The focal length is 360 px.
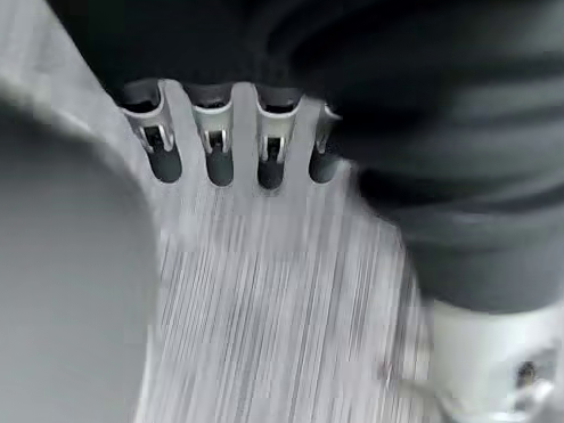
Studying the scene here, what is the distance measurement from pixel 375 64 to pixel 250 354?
65.1 centimetres

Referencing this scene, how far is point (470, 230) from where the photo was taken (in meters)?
0.145

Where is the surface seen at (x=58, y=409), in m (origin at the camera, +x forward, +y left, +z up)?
(0.146, 0.098, -0.087)

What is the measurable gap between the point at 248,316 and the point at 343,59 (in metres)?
0.631

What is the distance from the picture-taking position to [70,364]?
156mm

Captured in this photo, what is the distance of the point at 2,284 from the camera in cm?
12.3

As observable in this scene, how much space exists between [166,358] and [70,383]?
0.470 m

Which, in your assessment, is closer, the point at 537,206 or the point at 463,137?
the point at 463,137

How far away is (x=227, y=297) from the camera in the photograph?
0.641 metres

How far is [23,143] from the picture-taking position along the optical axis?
14.2cm

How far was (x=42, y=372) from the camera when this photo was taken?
0.455ft

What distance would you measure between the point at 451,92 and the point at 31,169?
0.150m

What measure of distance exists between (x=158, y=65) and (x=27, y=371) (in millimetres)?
129

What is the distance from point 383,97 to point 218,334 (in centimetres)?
61.7

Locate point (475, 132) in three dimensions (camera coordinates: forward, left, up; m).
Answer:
(0.072, -0.038, 0.015)

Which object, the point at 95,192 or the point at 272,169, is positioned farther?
the point at 95,192

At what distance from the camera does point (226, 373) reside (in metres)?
0.618

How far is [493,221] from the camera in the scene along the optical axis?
0.470 feet

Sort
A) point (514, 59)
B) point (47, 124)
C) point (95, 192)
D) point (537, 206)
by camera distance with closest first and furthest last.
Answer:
point (514, 59)
point (537, 206)
point (47, 124)
point (95, 192)

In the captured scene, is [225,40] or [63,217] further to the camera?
[63,217]

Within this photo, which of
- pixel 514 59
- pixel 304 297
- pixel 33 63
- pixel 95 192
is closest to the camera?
pixel 514 59

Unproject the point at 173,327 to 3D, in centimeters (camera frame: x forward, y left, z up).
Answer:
(59.2, 18.8, -20.1)

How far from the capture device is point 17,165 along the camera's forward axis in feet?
0.447
